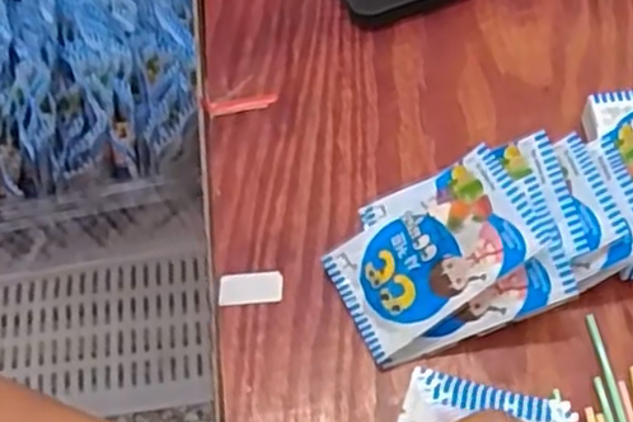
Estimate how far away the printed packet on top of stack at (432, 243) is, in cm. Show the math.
Endpoints: (349, 314), (520, 188)
Actual size: about 10.6 cm
Size in pixels = sqrt((520 - 349)^2 + (314 - 188)^2) = 212 px
Focal length: about 830 px
Depth = focal length * actual size / size in pixels = 830 * 10.6 / 212 = 41.5 cm
